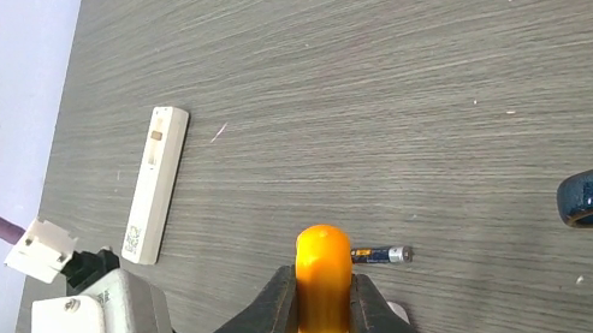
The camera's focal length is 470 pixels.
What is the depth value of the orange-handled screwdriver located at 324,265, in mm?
126 mm
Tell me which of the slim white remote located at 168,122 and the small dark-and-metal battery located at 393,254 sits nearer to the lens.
the small dark-and-metal battery
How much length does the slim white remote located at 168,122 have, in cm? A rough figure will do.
15 cm
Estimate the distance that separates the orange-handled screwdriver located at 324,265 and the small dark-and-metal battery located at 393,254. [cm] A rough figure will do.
14 cm
